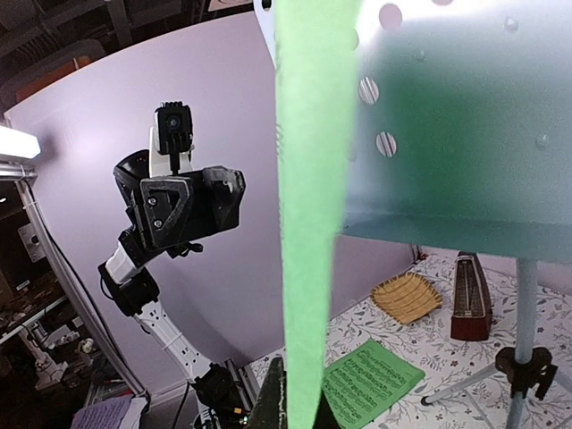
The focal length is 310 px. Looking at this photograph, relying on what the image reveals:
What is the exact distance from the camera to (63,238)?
2.102 feet

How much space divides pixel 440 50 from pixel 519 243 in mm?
123

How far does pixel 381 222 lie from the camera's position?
242 mm

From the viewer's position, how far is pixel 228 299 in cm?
81.8

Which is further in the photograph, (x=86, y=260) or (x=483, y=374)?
(x=86, y=260)

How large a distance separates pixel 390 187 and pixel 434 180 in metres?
0.044

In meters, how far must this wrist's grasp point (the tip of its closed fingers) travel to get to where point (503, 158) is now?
0.161

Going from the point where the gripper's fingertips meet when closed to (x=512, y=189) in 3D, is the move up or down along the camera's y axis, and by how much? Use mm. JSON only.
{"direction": "up", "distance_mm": 66}

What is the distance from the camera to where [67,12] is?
161.0 cm

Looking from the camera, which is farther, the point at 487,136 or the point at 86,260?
the point at 86,260

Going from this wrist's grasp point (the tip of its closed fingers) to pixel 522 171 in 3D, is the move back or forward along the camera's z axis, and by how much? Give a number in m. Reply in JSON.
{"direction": "forward", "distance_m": 0.045}

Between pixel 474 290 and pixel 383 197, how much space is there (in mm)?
457

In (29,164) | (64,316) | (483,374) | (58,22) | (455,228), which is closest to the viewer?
(455,228)

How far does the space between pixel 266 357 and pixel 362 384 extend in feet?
1.027

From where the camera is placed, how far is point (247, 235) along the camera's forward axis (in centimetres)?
81.9

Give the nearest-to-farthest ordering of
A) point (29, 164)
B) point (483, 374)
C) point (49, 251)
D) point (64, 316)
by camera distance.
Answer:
point (483, 374) < point (29, 164) < point (49, 251) < point (64, 316)

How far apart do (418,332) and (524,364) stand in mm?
492

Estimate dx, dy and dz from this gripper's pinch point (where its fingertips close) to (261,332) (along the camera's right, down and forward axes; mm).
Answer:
(-79, 307, 770)

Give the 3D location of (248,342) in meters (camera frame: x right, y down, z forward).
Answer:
(-0.118, 0.389, 0.852)

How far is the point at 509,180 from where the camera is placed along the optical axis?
0.148m

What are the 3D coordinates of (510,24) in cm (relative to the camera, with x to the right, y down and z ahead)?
(11.7, -9.8, 10.8)

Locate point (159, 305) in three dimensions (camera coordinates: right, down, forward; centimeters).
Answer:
(-26.5, 19.2, 57.5)

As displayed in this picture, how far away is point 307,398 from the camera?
2.63 inches

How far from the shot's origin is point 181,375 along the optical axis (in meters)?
0.784

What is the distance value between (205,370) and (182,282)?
265mm

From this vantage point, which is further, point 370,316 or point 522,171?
point 370,316

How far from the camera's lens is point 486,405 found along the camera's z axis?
391 mm
